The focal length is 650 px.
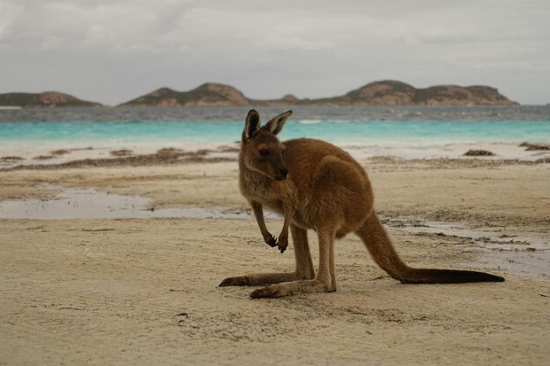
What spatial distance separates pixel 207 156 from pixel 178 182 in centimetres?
782

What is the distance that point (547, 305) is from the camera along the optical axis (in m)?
4.08

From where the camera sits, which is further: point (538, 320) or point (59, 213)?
point (59, 213)

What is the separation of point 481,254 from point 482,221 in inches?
76.6

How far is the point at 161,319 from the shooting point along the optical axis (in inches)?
142

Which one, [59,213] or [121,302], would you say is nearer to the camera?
[121,302]

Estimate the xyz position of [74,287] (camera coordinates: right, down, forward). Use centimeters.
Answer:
(-131, 68, 425)

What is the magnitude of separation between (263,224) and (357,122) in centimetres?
4818

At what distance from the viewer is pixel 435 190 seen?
10344 mm

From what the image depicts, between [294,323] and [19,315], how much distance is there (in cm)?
153

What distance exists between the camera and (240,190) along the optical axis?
4.39 metres

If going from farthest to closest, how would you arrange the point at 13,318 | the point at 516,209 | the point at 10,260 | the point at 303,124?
1. the point at 303,124
2. the point at 516,209
3. the point at 10,260
4. the point at 13,318

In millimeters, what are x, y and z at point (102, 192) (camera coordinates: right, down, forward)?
(-3025, 171, 11453)

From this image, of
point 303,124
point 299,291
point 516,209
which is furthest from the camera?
point 303,124

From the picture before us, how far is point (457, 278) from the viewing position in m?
4.49

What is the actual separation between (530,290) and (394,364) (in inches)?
74.0

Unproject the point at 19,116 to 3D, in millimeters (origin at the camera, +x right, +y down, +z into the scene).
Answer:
(-26958, -7009, 68813)

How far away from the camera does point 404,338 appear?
340cm

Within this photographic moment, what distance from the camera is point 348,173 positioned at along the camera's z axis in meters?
4.21

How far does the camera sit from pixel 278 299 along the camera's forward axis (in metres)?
4.15

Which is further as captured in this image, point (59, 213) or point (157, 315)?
point (59, 213)

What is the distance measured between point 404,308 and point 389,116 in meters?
61.1

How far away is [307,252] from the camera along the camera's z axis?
4.57 m
